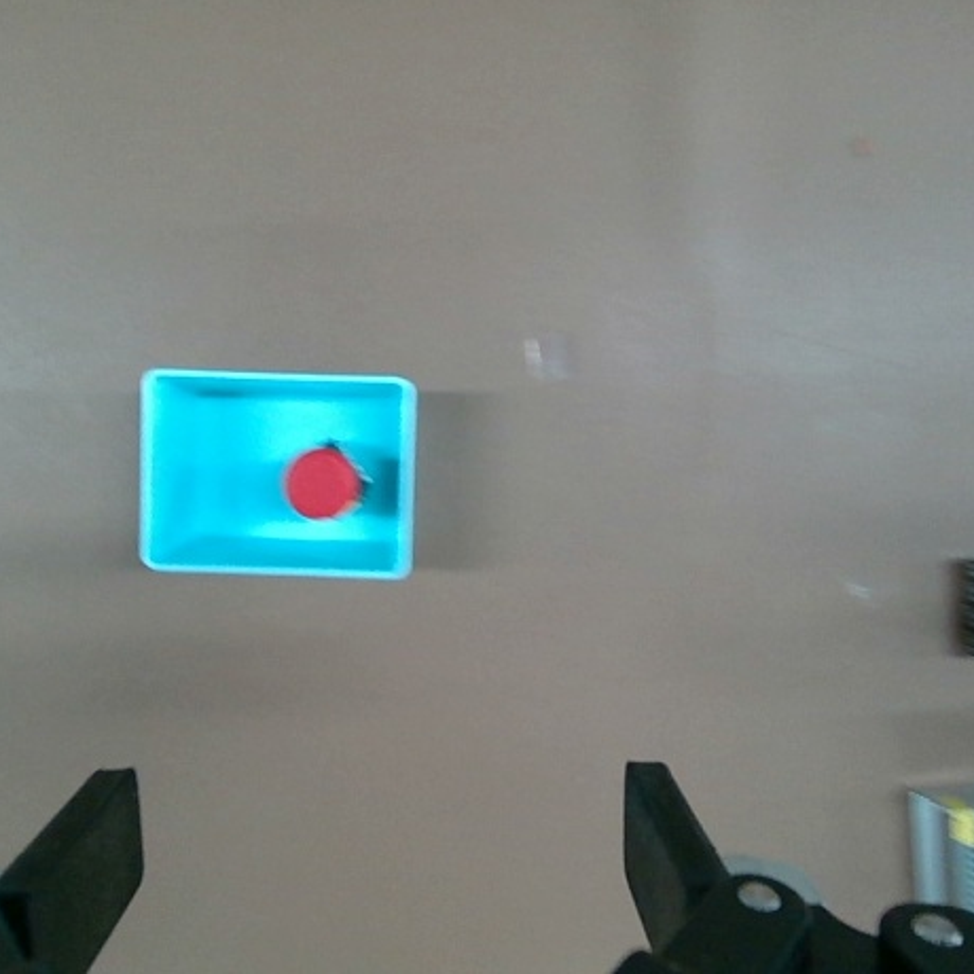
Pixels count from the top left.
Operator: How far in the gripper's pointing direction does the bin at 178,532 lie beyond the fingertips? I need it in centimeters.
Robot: 31.7 centimeters
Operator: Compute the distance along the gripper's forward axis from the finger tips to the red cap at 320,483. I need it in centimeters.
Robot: 27.5 centimeters
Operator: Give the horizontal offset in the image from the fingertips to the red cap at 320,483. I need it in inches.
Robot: Left by 2.1 inches
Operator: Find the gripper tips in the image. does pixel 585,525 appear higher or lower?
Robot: Higher
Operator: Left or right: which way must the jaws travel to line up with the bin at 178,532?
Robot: Left
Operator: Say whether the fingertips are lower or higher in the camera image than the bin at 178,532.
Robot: Lower
